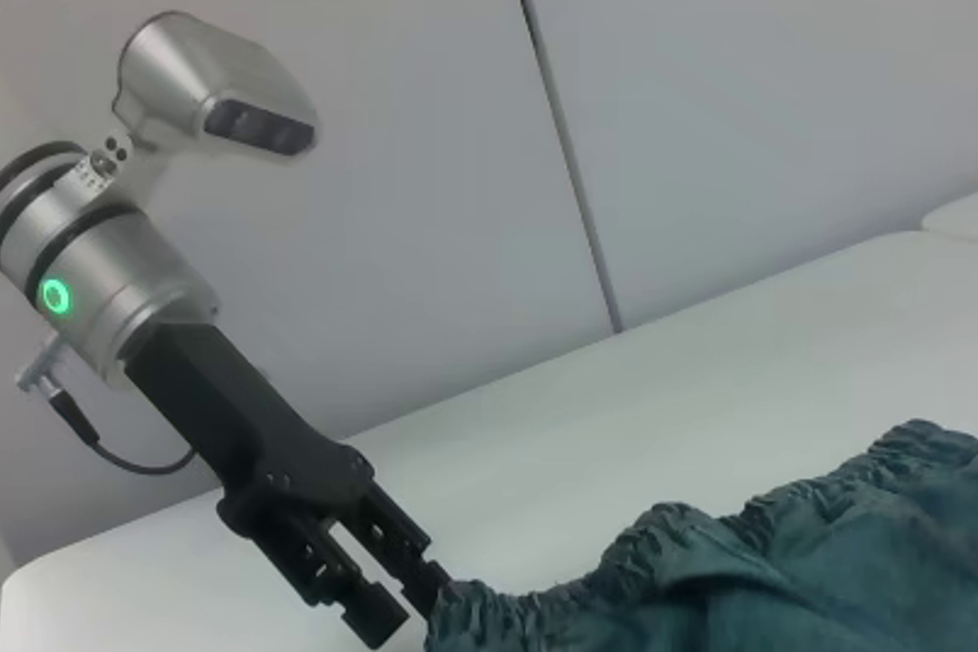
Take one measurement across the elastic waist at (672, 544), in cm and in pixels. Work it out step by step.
Physical size ~ 23.9 cm
Edge pixels: (430, 633), (969, 437)
Size in pixels = sqrt((969 - 430)**2 + (633 - 437)**2) = 574 px
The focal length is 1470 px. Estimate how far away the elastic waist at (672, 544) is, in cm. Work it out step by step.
Depth = focal length * physical size / size in pixels = 1470 * 23.9 / 574 = 61.2 cm
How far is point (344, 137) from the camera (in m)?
0.82
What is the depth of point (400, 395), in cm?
89.6
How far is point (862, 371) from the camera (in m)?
0.74
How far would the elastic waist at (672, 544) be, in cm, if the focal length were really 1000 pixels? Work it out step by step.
Depth = focal length * physical size / size in pixels = 1000 * 23.9 / 574 = 41.6 cm
